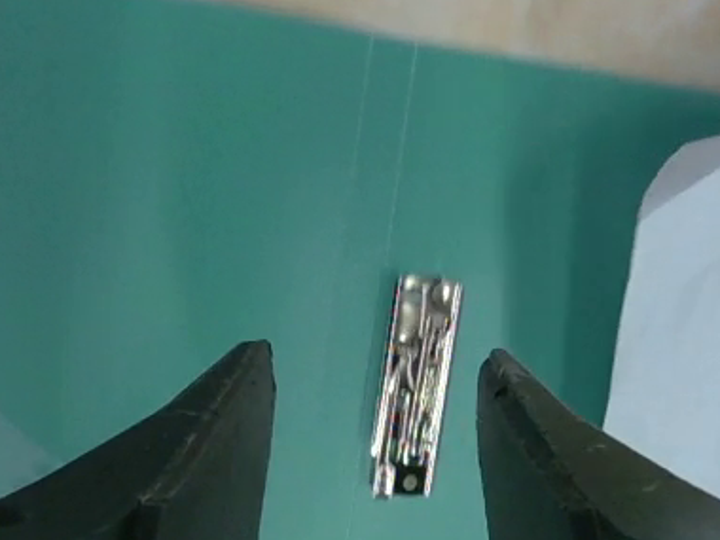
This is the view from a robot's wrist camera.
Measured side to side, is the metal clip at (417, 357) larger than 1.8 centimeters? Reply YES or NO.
YES
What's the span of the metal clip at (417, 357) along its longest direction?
9.9 centimeters
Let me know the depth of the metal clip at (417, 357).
37.3 centimeters
